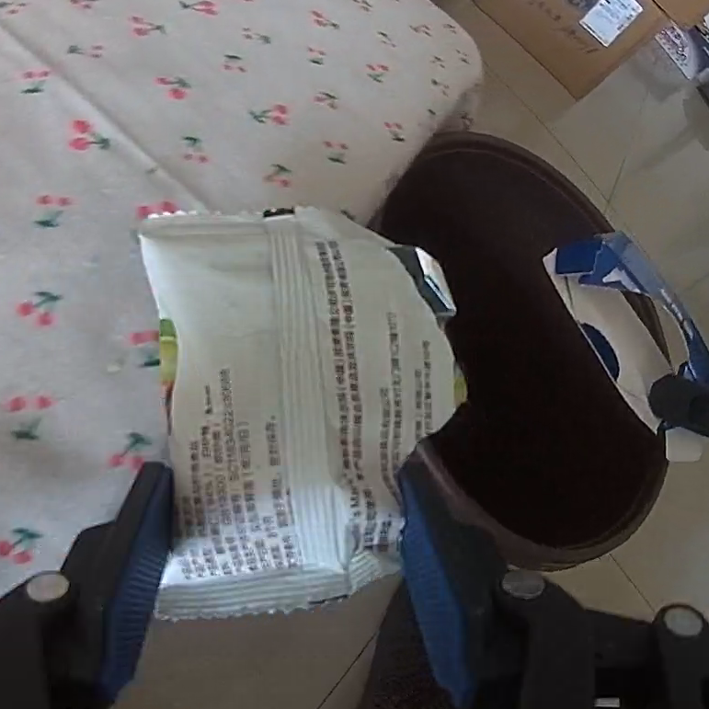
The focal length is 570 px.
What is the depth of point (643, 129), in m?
1.192
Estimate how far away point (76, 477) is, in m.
0.136
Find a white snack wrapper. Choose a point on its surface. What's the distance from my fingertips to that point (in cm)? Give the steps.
Where the fingertips would meet: at (281, 485), depth ~ 13.1 cm
White snack wrapper: at (314, 367), depth ~ 12.7 cm
Forward = object depth - fingertip depth = 12.7 - 13.1 = -0.4 cm
Right of the fingertips ~ 0.7 cm
Down from the fingertips ~ -2.8 cm
Straight-line distance = sqrt(forward**2 + right**2 + down**2) = sqrt((-0.4)**2 + 0.7**2 + (-2.8)**2) = 2.9 cm
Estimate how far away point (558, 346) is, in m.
0.408
